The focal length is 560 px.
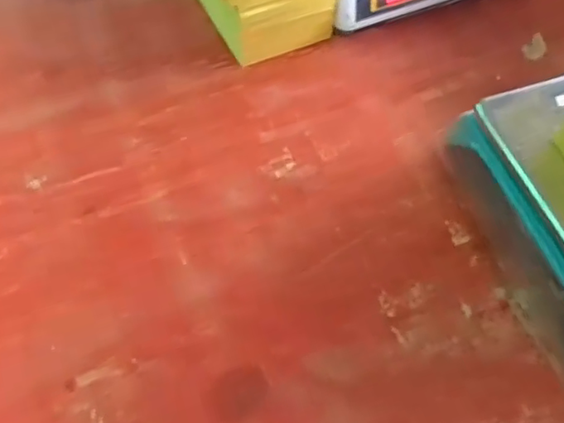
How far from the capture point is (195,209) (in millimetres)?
536

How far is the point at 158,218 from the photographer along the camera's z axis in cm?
53.2

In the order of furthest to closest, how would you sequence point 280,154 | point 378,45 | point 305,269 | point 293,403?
point 378,45, point 280,154, point 305,269, point 293,403

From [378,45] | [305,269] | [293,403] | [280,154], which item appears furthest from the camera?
[378,45]

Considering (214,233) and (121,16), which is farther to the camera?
(121,16)

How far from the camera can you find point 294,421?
18.06 inches

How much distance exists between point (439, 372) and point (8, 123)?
482 mm

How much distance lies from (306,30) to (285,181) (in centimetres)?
18.5

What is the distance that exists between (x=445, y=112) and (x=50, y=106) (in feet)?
1.39

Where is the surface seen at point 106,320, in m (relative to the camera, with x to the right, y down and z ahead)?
(-0.148, 0.091, 0.488)

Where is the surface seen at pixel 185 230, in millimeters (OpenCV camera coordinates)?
(-89, 17, 526)

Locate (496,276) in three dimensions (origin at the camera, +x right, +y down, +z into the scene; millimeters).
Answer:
(193, 58, 507)

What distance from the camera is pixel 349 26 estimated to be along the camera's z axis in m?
0.62

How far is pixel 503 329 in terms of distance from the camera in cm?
49.2

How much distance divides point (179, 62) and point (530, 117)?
37.7cm

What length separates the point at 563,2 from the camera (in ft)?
2.23

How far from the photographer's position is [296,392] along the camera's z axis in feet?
1.54

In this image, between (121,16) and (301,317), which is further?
(121,16)

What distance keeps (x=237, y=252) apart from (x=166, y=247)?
6.4 centimetres

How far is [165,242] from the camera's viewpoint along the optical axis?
20.51 inches

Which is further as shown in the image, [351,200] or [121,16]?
[121,16]

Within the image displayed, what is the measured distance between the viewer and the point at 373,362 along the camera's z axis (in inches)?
18.82

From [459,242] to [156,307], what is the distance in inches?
11.06
